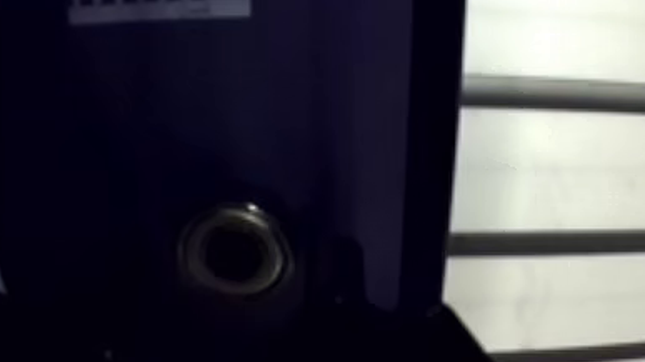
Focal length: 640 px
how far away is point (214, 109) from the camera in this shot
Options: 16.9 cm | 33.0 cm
16.9 cm
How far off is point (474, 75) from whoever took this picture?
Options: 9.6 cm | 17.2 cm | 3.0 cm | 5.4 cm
17.2 cm
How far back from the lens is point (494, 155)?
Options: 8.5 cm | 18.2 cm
18.2 cm
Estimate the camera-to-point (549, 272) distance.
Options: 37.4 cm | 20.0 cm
20.0 cm
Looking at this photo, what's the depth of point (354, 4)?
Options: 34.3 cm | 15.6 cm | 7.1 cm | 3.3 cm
15.6 cm
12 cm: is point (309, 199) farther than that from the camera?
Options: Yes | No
Yes
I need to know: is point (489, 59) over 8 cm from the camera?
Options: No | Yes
Yes
